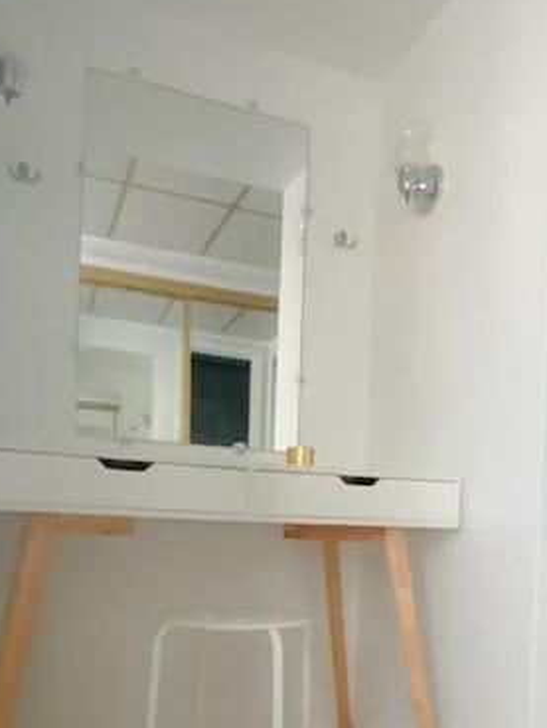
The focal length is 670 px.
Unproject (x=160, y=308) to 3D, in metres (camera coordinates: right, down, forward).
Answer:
(-0.29, -0.11, 1.80)

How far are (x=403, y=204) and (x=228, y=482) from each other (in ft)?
3.21

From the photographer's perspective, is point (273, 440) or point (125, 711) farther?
point (273, 440)

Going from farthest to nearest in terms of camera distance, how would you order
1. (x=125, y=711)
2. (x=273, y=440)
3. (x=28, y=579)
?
(x=273, y=440), (x=125, y=711), (x=28, y=579)

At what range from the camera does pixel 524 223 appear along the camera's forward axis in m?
1.43

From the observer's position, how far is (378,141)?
82.3 inches

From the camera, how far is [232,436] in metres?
1.77

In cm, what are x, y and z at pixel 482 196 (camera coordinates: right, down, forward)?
(46, -33, 158)

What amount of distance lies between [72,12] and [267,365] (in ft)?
3.05

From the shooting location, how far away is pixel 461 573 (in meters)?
1.40

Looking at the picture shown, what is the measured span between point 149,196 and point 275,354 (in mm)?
501

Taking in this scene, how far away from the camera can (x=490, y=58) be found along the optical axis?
1.65 metres

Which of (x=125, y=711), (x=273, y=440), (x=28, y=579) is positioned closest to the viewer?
(x=28, y=579)

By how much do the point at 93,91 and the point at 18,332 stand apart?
62 cm

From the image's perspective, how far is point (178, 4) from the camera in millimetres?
1883

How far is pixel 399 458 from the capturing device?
1704 mm

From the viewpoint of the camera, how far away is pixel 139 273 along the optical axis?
70.5 inches

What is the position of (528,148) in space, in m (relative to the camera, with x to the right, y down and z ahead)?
(0.51, -0.39, 1.46)

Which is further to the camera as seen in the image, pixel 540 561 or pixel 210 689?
pixel 210 689

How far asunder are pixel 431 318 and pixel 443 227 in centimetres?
21

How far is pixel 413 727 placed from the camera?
1.44 meters

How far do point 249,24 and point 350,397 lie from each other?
957mm
